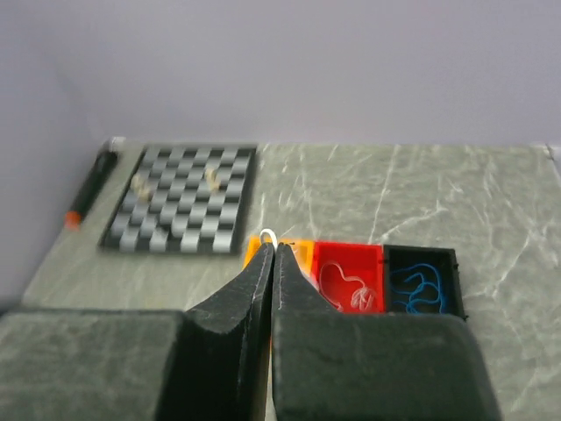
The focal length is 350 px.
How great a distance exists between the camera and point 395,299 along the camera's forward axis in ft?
2.018

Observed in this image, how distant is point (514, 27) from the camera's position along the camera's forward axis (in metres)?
0.611

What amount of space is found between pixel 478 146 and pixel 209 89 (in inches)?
25.77

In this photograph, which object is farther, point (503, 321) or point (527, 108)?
point (527, 108)

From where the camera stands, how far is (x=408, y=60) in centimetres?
68.5

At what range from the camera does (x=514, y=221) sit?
688 mm

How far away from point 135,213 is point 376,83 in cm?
61.5

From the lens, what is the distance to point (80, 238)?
0.801m

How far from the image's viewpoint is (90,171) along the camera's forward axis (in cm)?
88.5

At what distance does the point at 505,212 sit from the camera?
0.704m

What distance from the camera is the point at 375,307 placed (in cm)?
59.1

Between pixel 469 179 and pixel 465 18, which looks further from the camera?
pixel 469 179

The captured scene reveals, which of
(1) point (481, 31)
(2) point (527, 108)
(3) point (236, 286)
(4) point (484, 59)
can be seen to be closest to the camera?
(3) point (236, 286)

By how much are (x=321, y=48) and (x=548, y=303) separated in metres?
0.627

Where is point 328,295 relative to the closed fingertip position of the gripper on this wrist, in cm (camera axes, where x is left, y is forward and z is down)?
(-8.2, 48.9, 14.1)

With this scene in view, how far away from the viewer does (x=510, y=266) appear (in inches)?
25.04

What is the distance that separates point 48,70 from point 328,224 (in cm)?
75.3

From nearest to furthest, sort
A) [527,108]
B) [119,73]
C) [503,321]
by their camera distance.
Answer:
1. [503,321]
2. [527,108]
3. [119,73]

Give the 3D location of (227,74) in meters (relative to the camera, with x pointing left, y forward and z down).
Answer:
(0.133, 0.767, -0.301)

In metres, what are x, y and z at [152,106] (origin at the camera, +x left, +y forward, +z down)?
(0.343, 0.870, -0.260)

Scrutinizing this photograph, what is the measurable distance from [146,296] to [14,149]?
0.432 metres

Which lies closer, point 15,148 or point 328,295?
point 328,295

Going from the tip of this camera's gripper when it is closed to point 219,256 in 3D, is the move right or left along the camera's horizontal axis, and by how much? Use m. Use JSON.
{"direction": "left", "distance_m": 0.137}

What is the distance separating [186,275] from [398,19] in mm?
642

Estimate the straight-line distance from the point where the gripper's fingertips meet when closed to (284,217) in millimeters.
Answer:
616

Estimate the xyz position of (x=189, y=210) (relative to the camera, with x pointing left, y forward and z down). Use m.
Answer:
(0.220, 0.780, 0.005)

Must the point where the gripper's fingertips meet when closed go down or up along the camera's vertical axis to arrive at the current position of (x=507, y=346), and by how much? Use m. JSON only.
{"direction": "down", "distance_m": 0.206}
